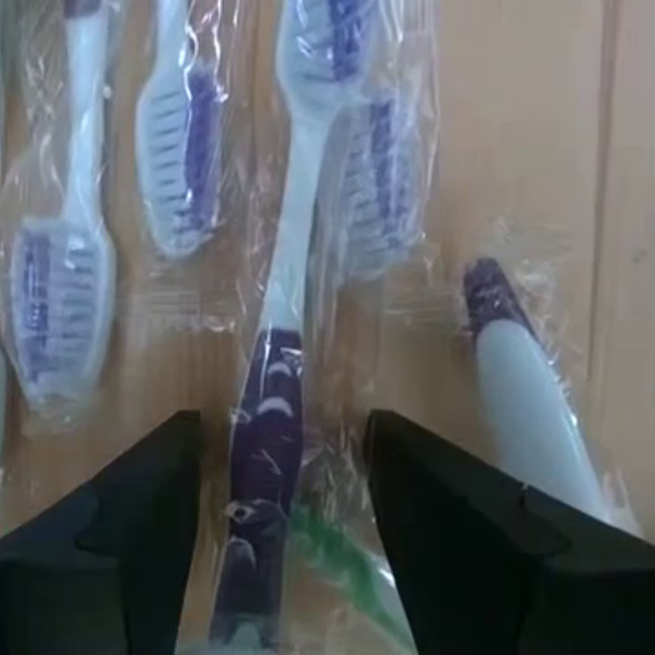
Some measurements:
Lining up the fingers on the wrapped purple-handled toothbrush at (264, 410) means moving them 0.6 cm to the left and 1.2 cm up.
